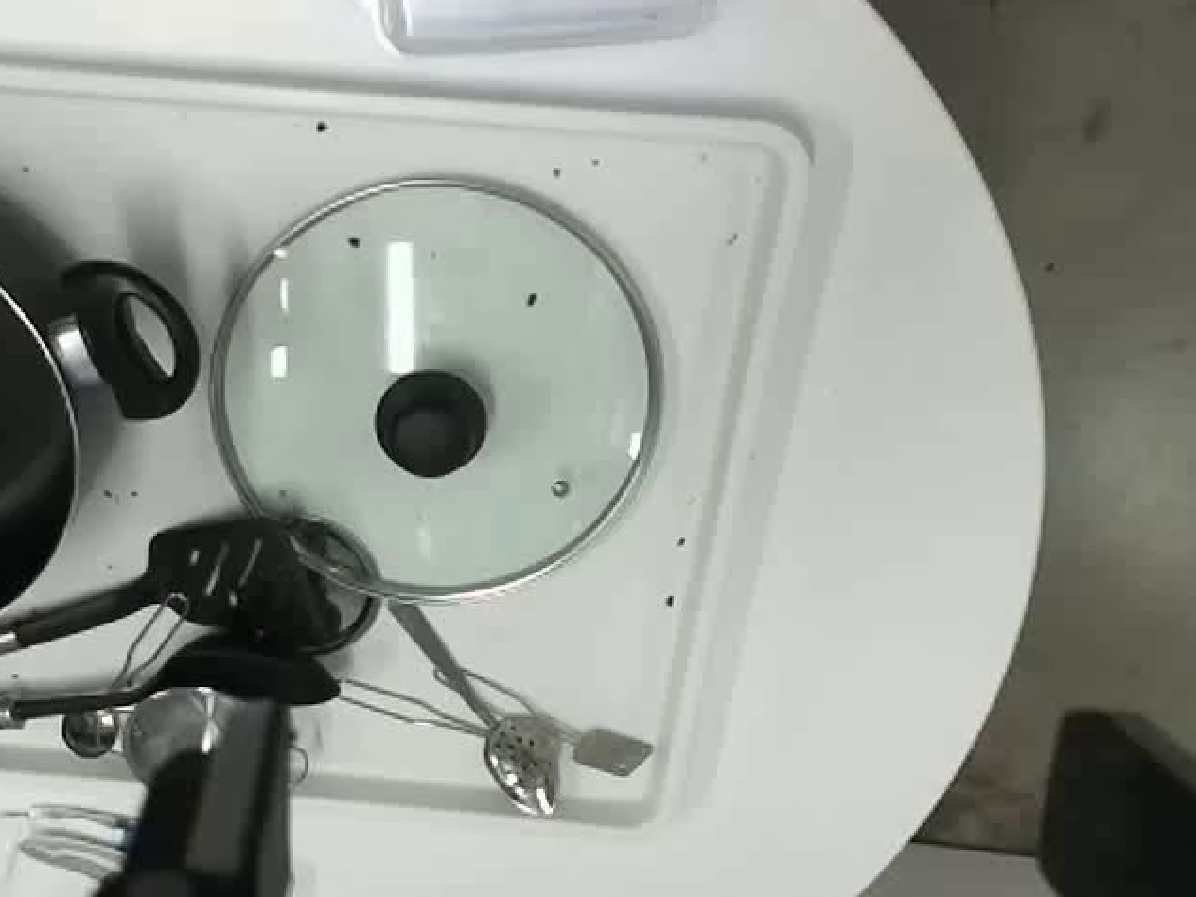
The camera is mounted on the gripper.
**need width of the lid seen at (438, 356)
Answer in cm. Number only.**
24.1

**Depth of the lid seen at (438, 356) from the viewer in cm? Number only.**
75.7

